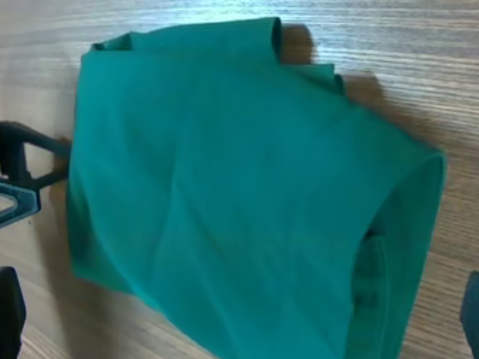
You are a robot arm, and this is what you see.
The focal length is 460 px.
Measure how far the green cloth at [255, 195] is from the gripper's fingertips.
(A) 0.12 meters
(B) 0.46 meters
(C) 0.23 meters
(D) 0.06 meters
A
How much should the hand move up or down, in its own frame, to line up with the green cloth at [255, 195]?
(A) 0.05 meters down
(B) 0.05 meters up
A
